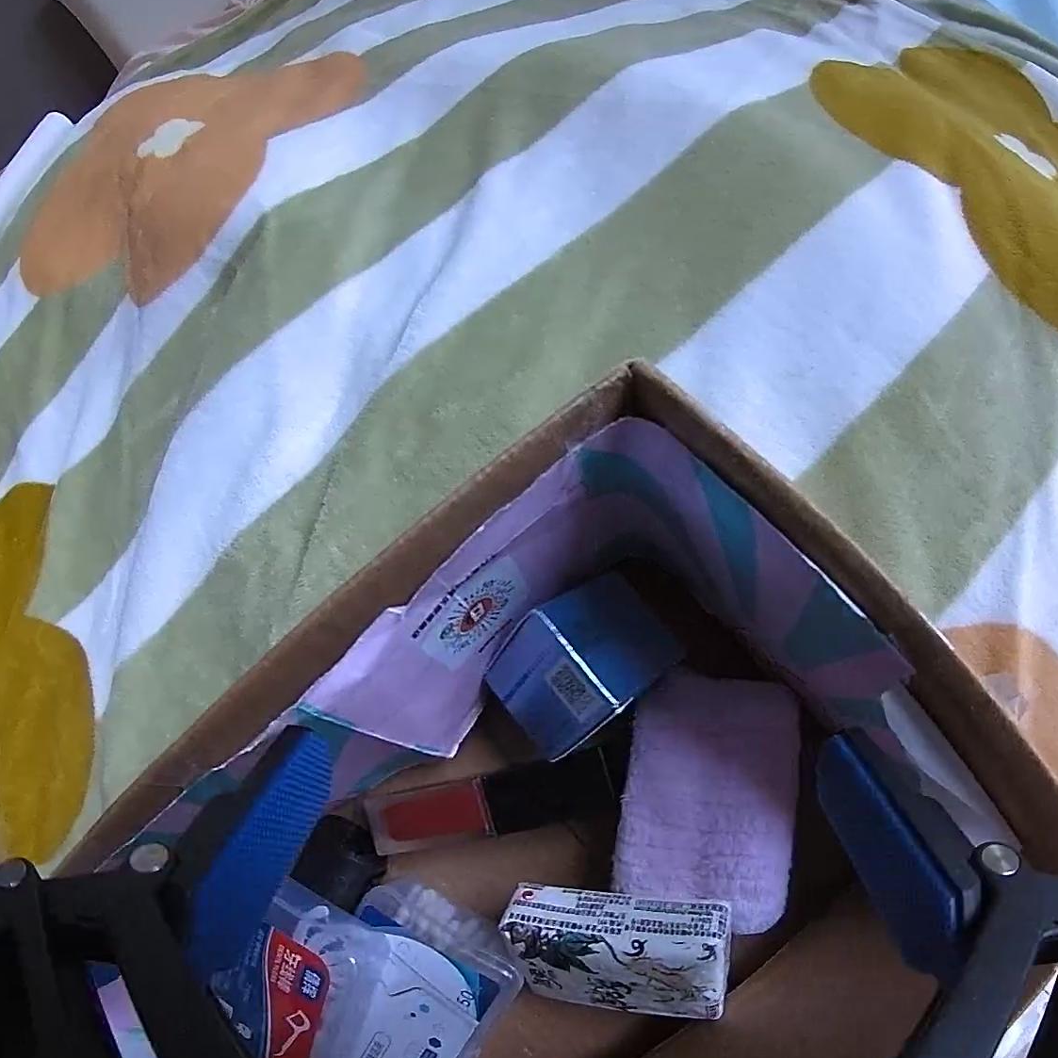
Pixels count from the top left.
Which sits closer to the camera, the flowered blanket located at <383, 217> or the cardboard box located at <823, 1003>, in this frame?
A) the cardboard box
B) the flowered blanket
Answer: A
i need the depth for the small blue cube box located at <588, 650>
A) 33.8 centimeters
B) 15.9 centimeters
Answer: B
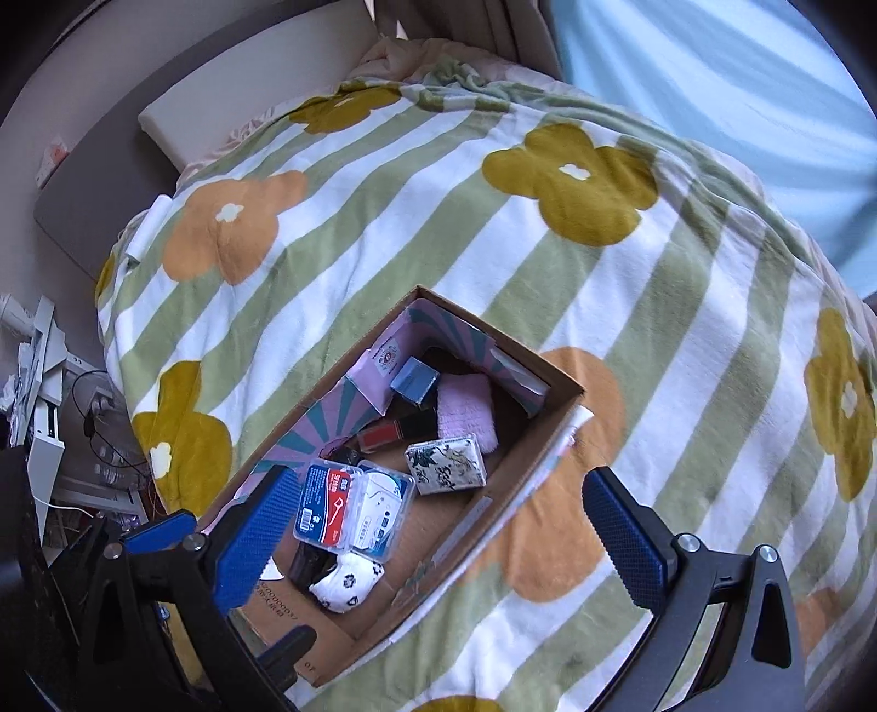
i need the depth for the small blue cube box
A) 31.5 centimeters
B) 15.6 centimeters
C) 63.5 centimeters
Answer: A
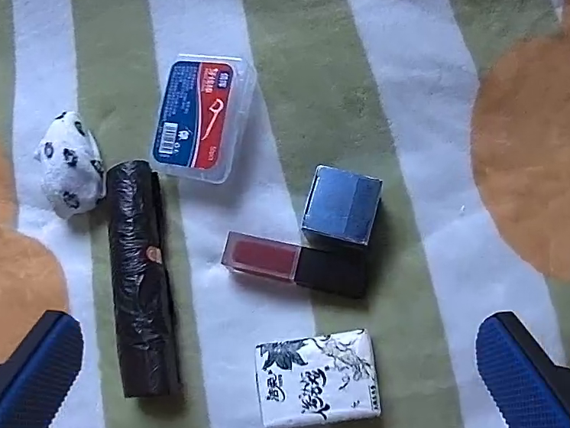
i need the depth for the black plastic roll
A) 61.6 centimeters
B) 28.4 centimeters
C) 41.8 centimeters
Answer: B
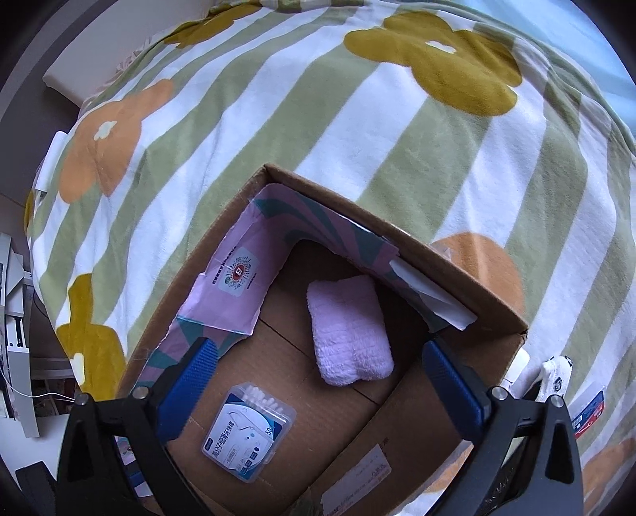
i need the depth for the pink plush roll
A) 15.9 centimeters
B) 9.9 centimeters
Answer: A
